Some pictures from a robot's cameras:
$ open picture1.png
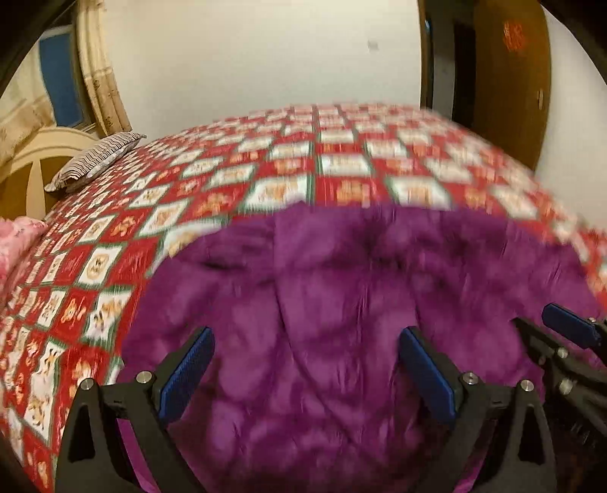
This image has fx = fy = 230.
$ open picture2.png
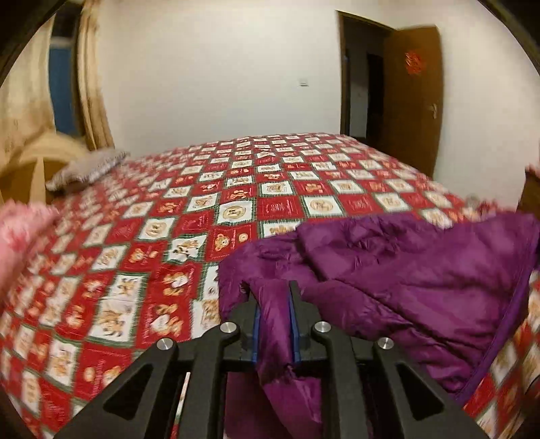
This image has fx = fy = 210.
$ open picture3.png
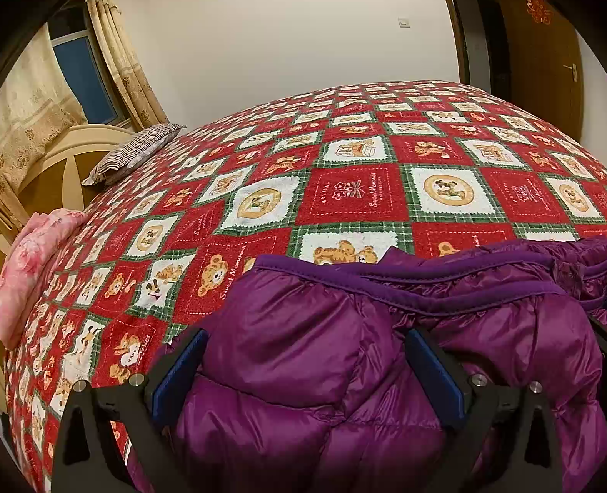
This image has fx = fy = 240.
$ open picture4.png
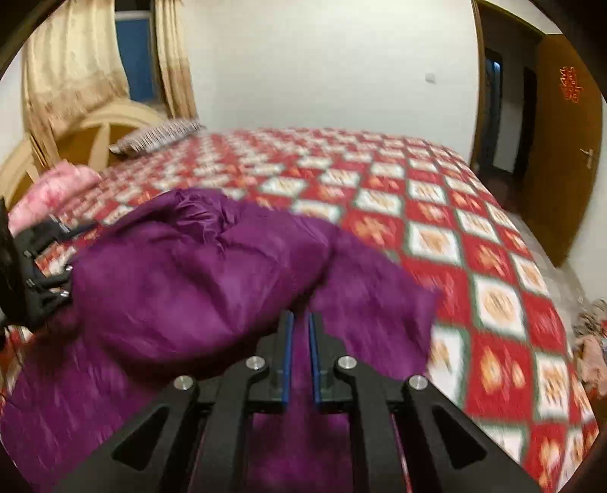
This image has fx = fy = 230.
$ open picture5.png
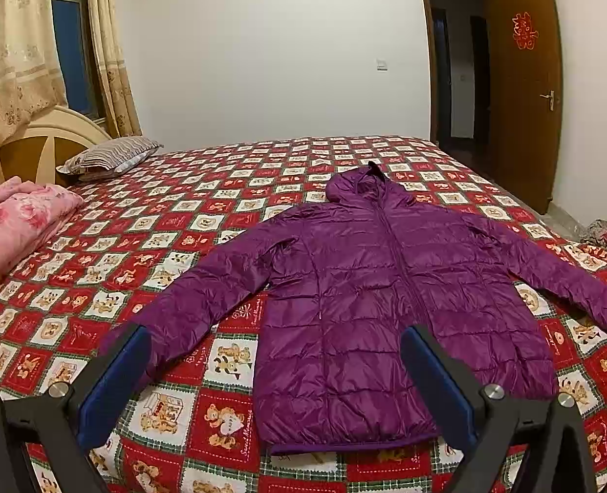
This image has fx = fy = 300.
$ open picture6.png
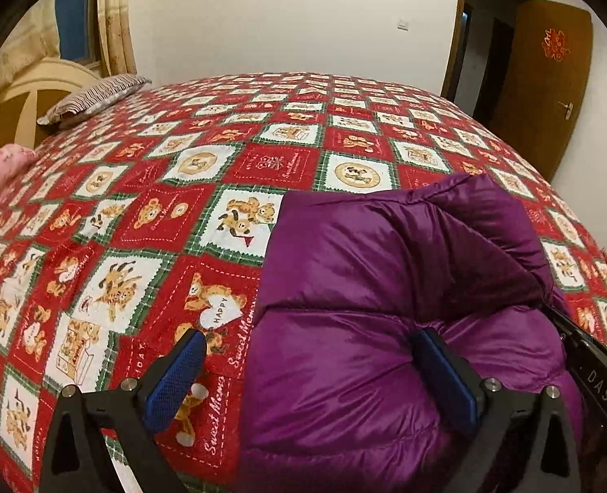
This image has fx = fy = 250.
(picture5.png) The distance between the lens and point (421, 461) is 25 centimeters.
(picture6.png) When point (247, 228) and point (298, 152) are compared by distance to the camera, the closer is point (247, 228).
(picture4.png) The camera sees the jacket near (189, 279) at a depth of 15 centimeters.
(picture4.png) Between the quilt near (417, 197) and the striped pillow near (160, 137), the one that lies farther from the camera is the striped pillow.
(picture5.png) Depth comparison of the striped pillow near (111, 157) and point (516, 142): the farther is point (516, 142).
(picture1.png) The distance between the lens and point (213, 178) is 38 centimeters.
